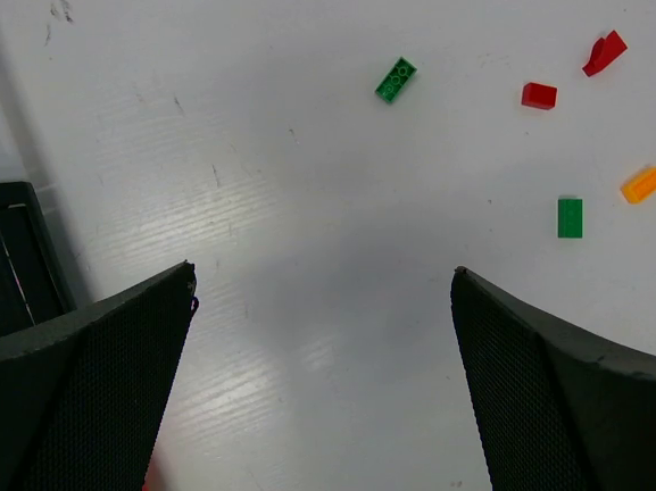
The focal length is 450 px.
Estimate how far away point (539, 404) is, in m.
0.084
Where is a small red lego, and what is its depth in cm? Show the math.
Location: (538, 96)
Edges: (523, 93), (554, 99)
Size in pixels = √((554 − 523)² + (99 − 93)²) = 32 px
Physical size ≈ 2.6 cm
Depth = focal length × physical size ÷ size in pixels = 450 × 2.6 ÷ 32 = 36.6 cm
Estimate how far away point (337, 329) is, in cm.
33.5
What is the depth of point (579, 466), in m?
0.071
